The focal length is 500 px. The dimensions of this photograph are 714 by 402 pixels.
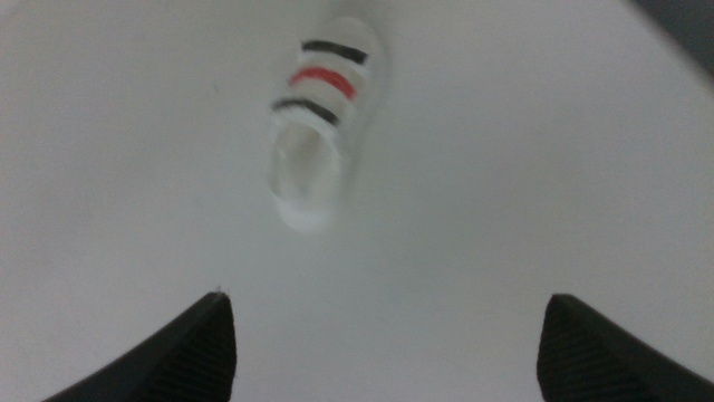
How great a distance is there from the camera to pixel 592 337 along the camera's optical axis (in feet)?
0.31

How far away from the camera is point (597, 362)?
0.308 ft

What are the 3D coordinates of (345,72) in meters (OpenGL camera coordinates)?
(-0.002, 0.075, -0.289)

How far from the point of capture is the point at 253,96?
0.33 m

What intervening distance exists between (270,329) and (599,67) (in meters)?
0.24

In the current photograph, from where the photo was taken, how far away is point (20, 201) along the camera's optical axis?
1.197 feet

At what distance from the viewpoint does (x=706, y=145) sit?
0.27 m

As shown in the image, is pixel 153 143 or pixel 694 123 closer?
pixel 694 123

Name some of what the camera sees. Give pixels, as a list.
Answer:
- shoe (312, 127)

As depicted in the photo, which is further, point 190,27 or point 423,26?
point 190,27

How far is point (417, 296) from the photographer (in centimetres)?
29.2

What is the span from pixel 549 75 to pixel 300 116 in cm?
14.4

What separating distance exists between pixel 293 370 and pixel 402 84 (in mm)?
185

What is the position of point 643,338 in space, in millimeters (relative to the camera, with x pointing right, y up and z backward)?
(153, -71, -264)

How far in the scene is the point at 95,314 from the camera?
1.113 ft

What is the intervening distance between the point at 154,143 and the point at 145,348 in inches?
11.07

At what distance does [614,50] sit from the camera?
0.933 ft

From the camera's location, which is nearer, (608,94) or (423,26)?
(608,94)
